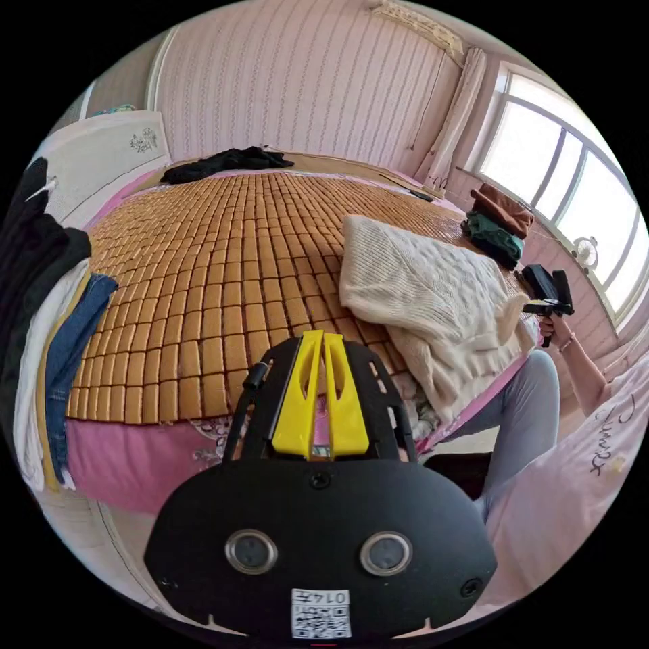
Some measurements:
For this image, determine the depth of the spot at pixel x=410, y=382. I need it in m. approximately 0.226 m
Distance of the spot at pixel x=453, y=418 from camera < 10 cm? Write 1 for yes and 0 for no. 0
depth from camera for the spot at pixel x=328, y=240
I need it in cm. approximately 37.0 cm
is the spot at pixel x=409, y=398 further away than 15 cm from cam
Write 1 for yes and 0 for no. 1
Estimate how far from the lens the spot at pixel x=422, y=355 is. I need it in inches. approximately 8.6 in
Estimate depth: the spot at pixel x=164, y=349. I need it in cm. approximately 18.0 cm
